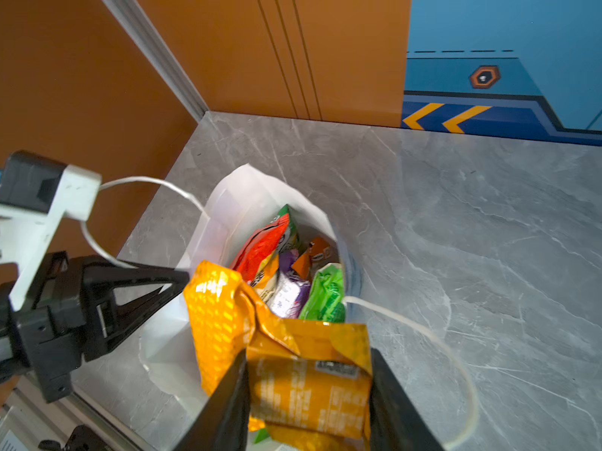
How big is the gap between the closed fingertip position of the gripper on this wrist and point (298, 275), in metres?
0.199

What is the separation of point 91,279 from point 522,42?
1.998 ft

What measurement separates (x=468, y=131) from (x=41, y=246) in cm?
67.6

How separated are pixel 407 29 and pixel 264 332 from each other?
20.30 inches

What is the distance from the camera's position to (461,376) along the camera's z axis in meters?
0.366

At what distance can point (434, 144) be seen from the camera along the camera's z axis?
530mm

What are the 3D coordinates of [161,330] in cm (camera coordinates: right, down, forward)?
(-13.1, 9.3, 24.7)

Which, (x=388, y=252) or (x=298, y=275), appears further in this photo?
(x=388, y=252)

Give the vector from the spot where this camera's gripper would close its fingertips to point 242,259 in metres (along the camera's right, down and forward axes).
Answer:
(-0.062, -0.015, 0.170)

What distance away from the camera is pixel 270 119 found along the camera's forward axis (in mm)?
701

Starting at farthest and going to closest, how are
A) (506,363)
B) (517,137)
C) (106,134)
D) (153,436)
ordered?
(106,134) > (517,137) > (153,436) > (506,363)

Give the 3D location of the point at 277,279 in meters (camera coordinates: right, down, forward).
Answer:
(-0.023, 0.052, 0.261)

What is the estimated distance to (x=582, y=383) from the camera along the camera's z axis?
1.076ft

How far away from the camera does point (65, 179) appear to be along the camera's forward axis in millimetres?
172

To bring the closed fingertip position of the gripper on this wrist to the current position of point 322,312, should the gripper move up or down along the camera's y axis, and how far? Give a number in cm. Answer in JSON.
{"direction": "down", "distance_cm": 3.7}

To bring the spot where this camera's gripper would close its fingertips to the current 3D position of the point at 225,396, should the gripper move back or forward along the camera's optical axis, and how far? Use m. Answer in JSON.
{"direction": "back", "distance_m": 0.023}

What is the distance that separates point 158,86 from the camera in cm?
69.2

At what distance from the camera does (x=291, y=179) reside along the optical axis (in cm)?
59.6

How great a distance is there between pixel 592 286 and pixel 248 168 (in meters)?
0.514

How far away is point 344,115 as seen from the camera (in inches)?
24.69

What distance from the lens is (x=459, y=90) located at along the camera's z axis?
46.9 centimetres

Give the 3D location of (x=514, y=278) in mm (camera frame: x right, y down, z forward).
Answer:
(339, 78, 393)

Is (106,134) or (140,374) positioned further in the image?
(106,134)

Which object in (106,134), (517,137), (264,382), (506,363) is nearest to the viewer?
(264,382)

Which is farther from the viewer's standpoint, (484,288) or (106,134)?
(106,134)

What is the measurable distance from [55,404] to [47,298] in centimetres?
56.2

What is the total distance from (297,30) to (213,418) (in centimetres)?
58.8
